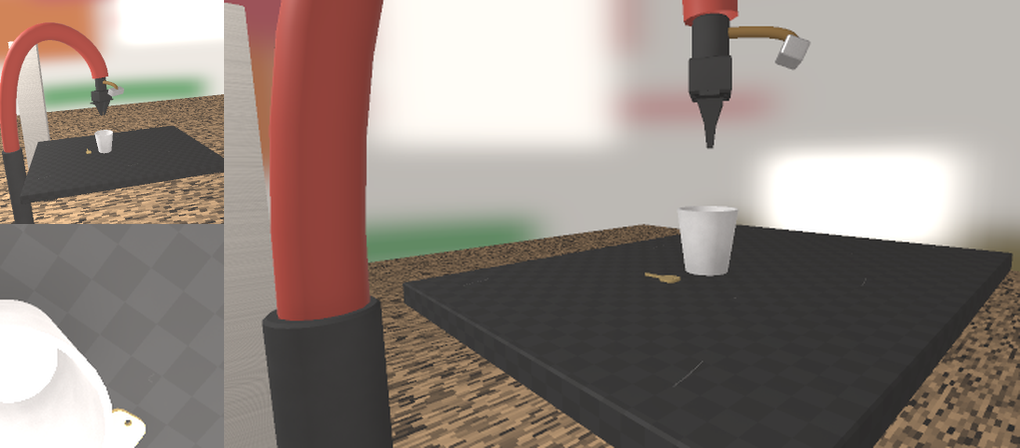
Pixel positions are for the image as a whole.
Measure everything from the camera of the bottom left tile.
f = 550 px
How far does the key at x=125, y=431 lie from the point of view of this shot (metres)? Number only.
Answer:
0.302
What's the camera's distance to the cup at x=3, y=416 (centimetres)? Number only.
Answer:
27.3
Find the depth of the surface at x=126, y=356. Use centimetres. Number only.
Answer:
29.2
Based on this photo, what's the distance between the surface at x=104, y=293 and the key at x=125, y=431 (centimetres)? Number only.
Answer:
7.7
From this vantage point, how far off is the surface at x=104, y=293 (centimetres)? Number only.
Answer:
28.0
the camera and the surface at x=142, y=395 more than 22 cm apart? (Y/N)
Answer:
Y
